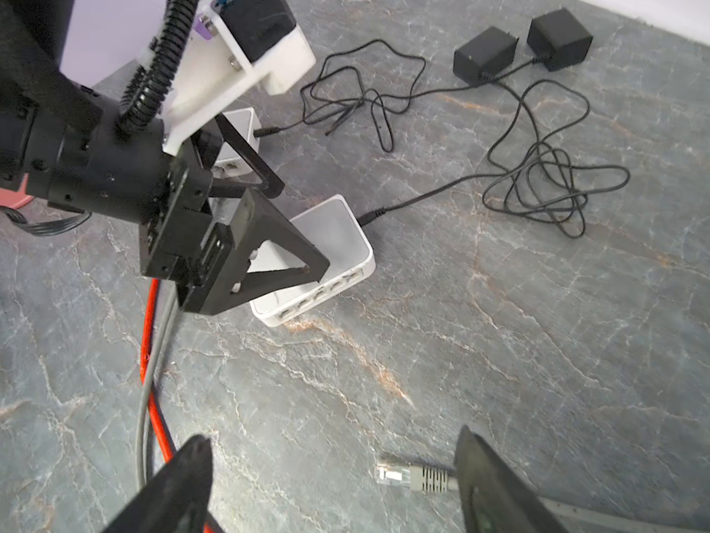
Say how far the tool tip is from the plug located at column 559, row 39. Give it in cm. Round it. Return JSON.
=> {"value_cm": 40}
